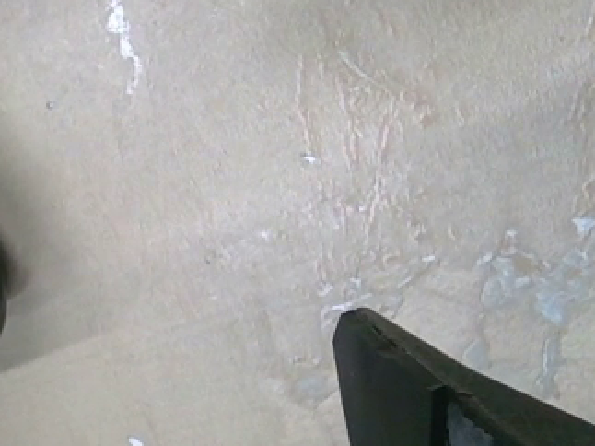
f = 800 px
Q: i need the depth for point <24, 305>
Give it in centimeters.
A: 28.1 cm
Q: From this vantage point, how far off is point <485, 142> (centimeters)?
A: 21.2 cm
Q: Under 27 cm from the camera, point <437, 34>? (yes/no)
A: yes
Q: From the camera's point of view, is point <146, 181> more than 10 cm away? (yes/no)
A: yes
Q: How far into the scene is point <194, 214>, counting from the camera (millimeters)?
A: 243 mm
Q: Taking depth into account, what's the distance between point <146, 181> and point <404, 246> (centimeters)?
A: 7.8 cm
